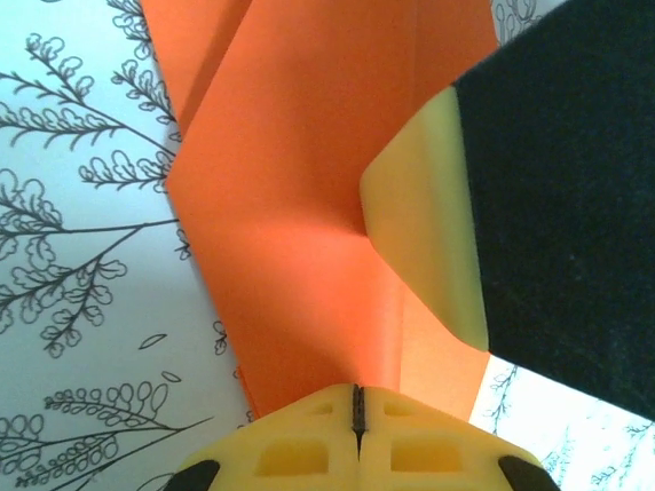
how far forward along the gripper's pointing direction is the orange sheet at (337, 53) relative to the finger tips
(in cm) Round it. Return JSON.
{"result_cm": 4}
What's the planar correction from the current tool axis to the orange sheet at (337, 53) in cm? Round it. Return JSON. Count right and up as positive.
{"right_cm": 0, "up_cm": 7}
